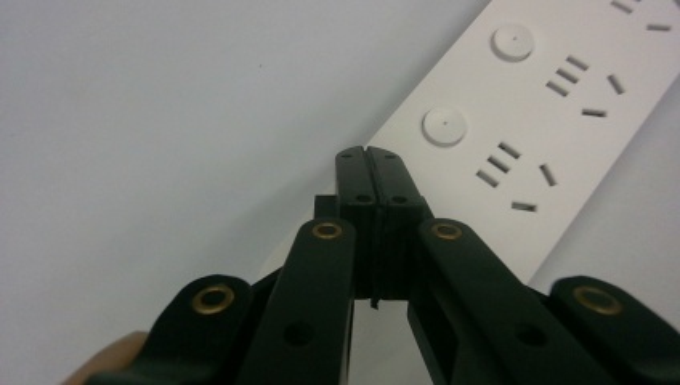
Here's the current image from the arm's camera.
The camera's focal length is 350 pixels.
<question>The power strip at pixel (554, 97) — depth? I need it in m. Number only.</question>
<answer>0.124</answer>
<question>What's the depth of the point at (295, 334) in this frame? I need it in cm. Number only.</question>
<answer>5.4</answer>
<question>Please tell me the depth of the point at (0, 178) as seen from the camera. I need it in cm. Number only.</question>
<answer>17.0</answer>
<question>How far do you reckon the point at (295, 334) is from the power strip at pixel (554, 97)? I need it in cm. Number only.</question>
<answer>12.3</answer>
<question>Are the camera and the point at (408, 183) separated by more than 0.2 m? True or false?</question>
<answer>false</answer>
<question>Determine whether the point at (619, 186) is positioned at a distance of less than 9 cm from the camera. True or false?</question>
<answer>false</answer>
